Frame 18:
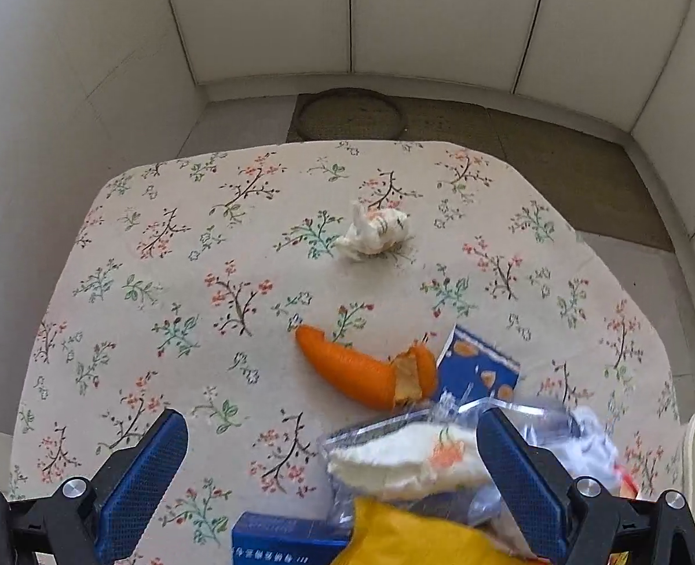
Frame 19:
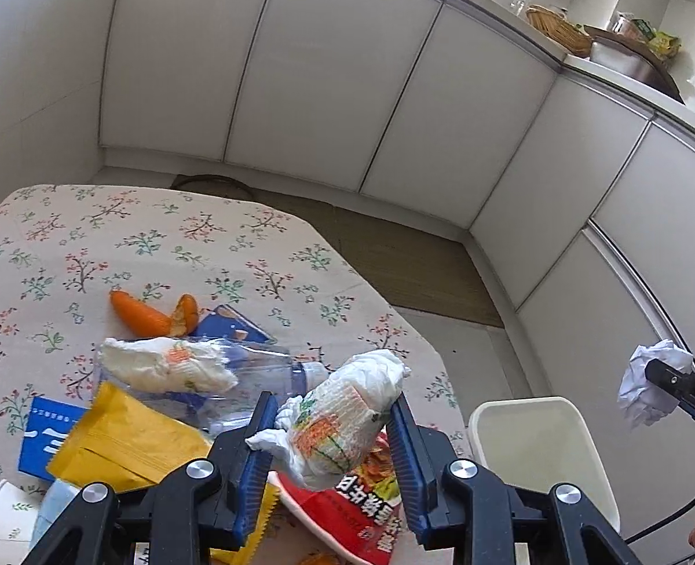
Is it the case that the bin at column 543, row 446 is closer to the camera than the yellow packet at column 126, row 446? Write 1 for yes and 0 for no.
0
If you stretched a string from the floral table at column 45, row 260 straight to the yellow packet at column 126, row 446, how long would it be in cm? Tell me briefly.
Best guess: 24.7 centimetres.
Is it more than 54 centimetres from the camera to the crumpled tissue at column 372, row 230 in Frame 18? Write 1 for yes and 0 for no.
0
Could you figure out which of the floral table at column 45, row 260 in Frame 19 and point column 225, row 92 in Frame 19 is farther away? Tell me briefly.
It's point column 225, row 92 in Frame 19.
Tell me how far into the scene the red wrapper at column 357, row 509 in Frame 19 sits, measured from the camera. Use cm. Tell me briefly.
18.9 centimetres from the camera.
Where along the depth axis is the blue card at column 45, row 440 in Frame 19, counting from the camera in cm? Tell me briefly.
It's roughly 14.3 centimetres from the lens.
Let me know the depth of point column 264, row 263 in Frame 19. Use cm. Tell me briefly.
Maybe 38.9 centimetres.
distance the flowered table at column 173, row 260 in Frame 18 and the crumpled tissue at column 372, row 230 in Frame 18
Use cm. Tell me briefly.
It's about 16.2 centimetres.
